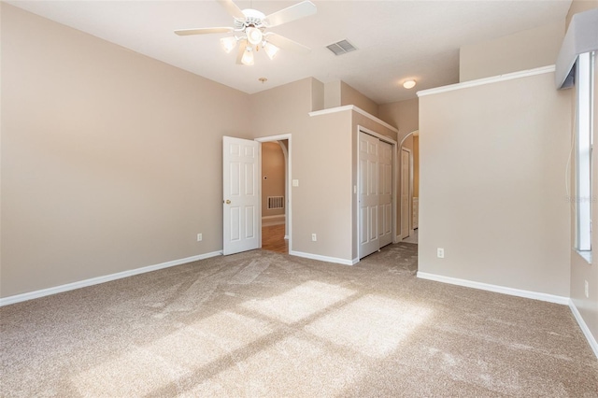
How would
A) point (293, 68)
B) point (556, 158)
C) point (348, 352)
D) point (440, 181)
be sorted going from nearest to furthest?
point (348, 352) → point (556, 158) → point (440, 181) → point (293, 68)

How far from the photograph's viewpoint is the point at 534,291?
9.26ft

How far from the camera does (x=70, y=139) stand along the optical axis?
312 cm

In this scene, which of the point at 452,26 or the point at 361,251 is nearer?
the point at 452,26

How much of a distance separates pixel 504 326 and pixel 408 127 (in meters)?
4.24

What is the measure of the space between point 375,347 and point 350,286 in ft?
4.17

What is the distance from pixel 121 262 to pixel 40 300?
850 mm

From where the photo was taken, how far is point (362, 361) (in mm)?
1799

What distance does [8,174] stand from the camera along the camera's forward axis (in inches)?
107

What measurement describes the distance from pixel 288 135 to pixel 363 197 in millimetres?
1692

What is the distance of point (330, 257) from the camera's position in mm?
4371

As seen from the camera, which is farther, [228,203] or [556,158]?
[228,203]

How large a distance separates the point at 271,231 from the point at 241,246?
2.53m

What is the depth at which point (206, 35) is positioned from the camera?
324 centimetres

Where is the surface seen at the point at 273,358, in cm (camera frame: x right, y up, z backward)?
(-17, -107, -183)

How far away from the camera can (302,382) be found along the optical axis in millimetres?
1601

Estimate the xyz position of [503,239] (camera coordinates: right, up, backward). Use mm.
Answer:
(2242, -446, -2994)

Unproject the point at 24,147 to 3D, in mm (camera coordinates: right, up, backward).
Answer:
(-2831, 535, -2814)

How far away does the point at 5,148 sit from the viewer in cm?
270

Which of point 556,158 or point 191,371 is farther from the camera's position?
point 556,158

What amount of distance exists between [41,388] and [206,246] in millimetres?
3037

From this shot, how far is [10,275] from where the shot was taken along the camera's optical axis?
108 inches

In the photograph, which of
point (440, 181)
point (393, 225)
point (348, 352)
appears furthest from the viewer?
point (393, 225)
